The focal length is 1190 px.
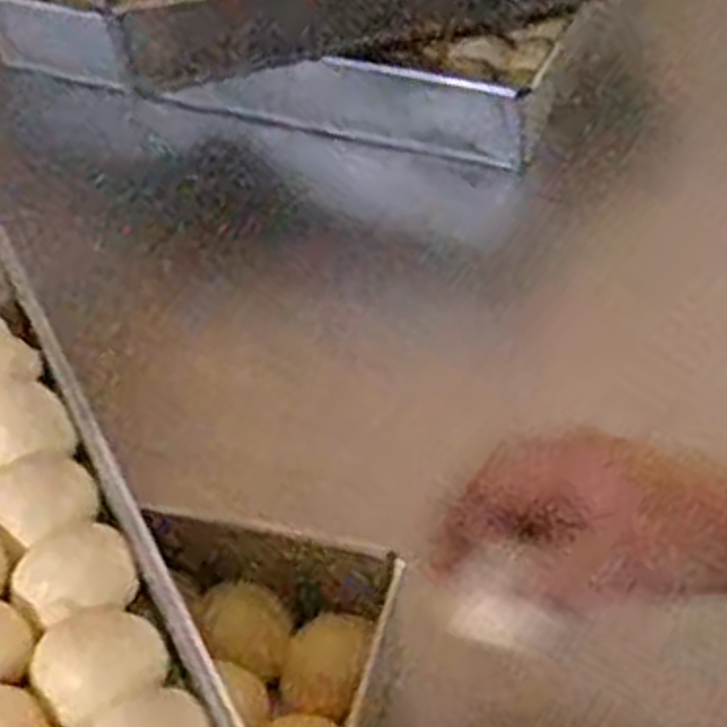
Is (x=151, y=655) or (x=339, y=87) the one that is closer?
(x=151, y=655)

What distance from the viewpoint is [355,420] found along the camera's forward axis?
926mm

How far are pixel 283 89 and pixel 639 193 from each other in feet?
0.822

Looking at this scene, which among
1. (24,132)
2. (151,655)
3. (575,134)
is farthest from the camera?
(24,132)

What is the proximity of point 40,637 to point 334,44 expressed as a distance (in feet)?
1.477

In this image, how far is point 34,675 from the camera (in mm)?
447

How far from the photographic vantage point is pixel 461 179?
79.8 centimetres

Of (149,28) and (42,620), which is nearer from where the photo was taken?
(42,620)

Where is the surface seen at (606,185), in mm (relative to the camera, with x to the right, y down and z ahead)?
(163, -120, 781)

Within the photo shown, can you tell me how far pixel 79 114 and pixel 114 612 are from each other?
508mm

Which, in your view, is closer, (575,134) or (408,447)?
(575,134)

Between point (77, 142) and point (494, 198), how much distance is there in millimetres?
314

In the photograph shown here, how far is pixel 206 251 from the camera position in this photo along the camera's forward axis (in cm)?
89.6

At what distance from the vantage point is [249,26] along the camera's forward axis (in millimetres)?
779

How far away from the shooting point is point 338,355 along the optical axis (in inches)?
35.71

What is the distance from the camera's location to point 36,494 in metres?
0.501

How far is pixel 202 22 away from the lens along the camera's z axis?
791mm

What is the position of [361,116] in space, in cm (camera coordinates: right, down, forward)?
(-0.1, -16.6, 79.5)

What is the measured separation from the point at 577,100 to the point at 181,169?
0.950ft

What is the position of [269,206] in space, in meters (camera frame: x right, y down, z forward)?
(-0.067, -0.114, 0.863)

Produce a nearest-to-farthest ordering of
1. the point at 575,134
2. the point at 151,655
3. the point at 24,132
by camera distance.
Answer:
1. the point at 151,655
2. the point at 575,134
3. the point at 24,132

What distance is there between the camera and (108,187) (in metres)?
0.895

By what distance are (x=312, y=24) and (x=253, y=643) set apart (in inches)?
16.70
